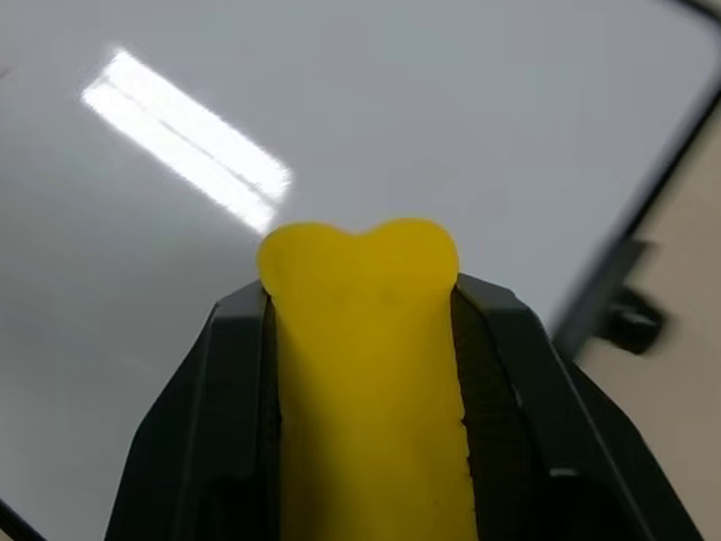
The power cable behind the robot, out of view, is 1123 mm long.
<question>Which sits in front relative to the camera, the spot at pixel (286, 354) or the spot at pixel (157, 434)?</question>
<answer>spot at pixel (157, 434)</answer>
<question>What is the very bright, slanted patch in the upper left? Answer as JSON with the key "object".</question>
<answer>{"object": "reflection of a light"}</answer>
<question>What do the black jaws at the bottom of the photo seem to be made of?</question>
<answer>They seem to be made of plastic.</answer>
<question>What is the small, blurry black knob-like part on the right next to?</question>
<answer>It is next to the dark edge of the glossy, pale surface.</answer>
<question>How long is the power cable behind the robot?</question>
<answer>1123 mm</answer>
